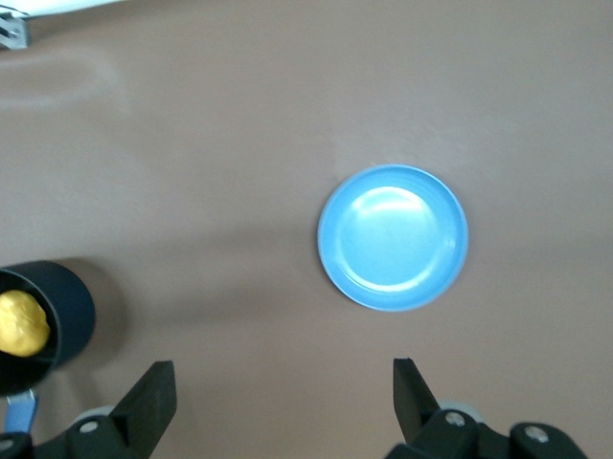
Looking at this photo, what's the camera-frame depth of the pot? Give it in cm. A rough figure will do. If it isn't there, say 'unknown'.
around 48 cm
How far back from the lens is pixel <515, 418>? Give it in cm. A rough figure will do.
around 53 cm
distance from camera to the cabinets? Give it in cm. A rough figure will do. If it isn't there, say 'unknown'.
unknown
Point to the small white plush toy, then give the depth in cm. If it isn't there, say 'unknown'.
unknown
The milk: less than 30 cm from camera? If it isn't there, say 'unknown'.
unknown
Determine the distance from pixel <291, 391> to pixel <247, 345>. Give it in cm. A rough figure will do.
around 9 cm
